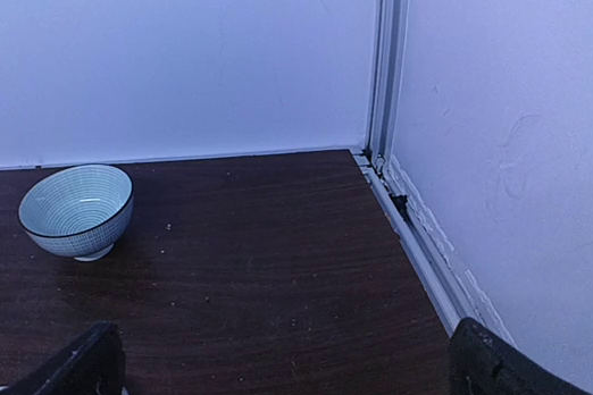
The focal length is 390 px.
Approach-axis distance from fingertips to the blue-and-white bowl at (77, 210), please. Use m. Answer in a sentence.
Along where the gripper points, the separation between its tips and the blue-and-white bowl at (77, 210) is 0.223 m.
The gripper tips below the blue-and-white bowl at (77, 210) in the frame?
Yes.
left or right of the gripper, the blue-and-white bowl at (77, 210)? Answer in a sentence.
Relative to my fingers, the blue-and-white bowl at (77, 210) is on my left.
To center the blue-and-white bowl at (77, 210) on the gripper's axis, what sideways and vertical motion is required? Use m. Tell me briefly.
Shift 0.200 m to the left and 0.111 m down.
